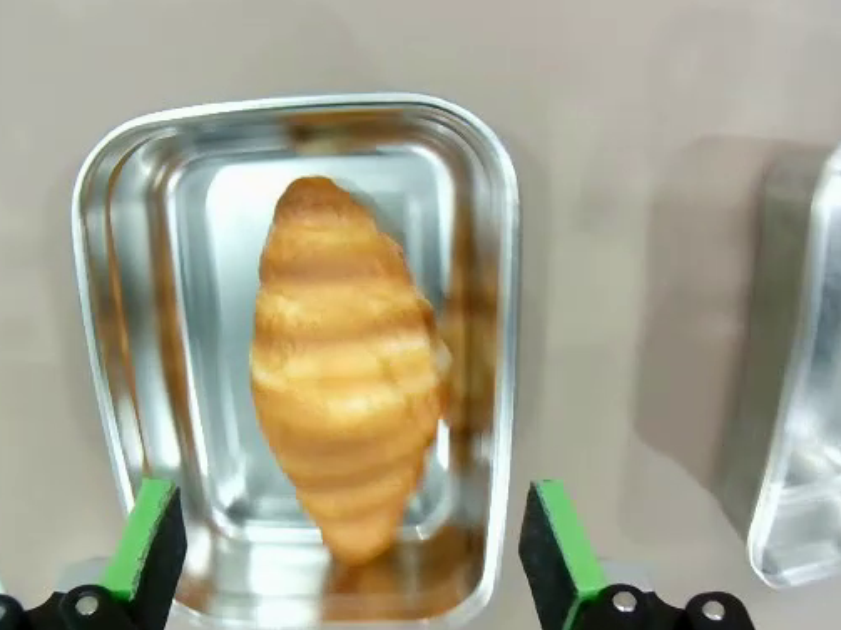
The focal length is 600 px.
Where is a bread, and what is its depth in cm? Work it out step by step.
Location: (345, 388)
Edges: (249, 362), (447, 384)
Span in pixels = √((447 − 249)² + (384 − 362)²) = 199 px
True span ≈ 6.6 cm
Distance = focal length × true span ÷ span in pixels = 600 × 6.6 ÷ 199 = 19.9 cm
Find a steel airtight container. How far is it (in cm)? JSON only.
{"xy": [134, 346], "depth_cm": 19.9}
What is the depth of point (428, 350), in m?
0.192
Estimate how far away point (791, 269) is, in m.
0.173
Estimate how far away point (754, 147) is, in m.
0.197
